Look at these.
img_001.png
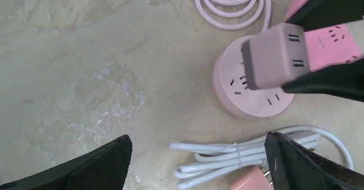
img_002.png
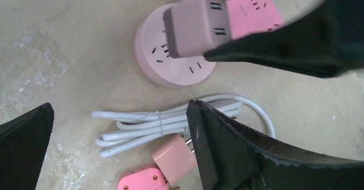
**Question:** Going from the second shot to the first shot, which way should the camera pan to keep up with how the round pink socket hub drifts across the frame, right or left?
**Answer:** right

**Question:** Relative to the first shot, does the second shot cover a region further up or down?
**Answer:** down

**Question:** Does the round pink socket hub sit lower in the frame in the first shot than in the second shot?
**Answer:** yes

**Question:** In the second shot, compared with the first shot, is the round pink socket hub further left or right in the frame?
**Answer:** left

